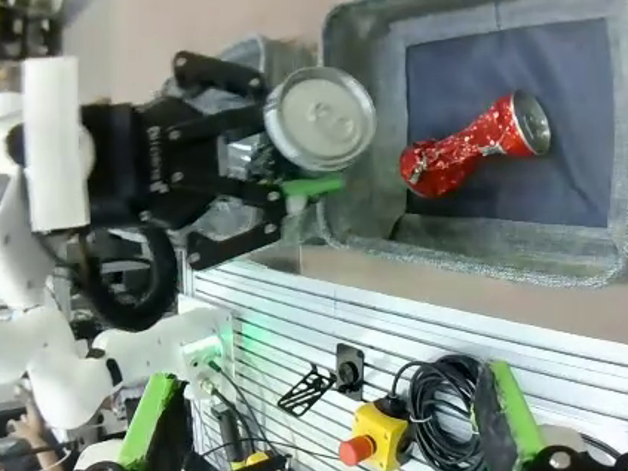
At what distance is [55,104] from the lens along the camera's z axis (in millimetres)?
217

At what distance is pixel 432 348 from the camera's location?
0.690 meters

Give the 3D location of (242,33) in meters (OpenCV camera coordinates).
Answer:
(-0.101, -0.285, 0.721)

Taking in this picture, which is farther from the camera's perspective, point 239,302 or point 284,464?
point 239,302

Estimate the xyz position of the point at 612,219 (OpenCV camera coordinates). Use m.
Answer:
(0.220, -0.012, 0.357)

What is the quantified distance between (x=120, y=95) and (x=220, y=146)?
87.5 centimetres

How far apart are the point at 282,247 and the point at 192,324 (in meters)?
0.486

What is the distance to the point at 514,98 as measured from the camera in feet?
1.235

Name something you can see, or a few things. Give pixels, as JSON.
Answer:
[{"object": "can", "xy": [318, 119]}]

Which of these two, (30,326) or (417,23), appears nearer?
(417,23)

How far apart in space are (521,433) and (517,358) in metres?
0.521

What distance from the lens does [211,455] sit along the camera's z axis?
1158mm

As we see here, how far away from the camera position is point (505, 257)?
0.406 meters

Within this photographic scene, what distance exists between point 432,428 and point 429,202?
341mm

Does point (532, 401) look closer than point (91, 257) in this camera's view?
No

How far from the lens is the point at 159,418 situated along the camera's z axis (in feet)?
0.422

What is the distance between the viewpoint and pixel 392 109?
1.683 feet

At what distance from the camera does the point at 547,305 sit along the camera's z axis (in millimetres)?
417
